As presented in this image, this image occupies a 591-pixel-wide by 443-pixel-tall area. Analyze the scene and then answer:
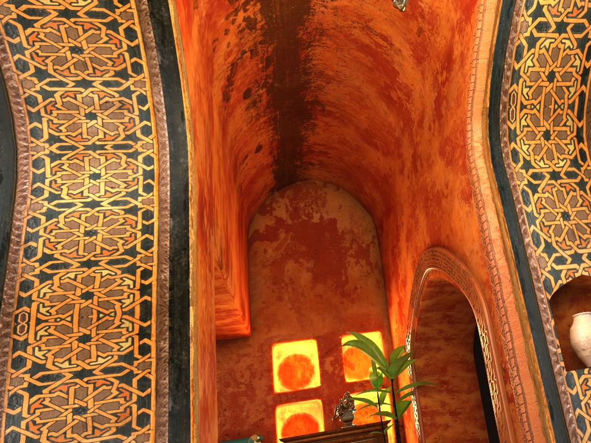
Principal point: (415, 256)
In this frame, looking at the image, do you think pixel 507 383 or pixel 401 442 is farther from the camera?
pixel 401 442

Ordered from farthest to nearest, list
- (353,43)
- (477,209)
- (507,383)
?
(353,43), (477,209), (507,383)

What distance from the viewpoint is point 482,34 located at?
3.51 meters

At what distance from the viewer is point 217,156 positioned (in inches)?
176

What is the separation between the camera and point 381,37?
5.06m

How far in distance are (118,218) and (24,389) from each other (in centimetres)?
106

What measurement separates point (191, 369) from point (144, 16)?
213 centimetres

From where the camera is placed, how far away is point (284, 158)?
7.27 m

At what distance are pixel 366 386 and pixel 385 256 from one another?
1980 mm

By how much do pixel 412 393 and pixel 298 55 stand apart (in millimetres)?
4299

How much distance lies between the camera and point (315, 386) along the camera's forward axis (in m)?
7.88

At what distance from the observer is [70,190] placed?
3.03 meters

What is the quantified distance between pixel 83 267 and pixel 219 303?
7.94 ft

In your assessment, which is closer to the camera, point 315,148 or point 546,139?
point 546,139

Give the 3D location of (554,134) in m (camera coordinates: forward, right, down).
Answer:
(3.97, 1.12, -0.99)

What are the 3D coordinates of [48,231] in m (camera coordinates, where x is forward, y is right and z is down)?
(2.93, -2.18, -0.15)

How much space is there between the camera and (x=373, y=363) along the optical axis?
6280 millimetres

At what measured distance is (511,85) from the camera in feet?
12.4

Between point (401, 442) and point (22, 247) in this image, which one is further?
point (401, 442)

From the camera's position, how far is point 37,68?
9.65ft

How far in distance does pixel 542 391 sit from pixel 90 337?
9.07ft

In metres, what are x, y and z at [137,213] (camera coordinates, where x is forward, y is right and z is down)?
(3.08, -1.73, -0.27)

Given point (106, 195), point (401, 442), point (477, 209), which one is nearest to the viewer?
point (106, 195)
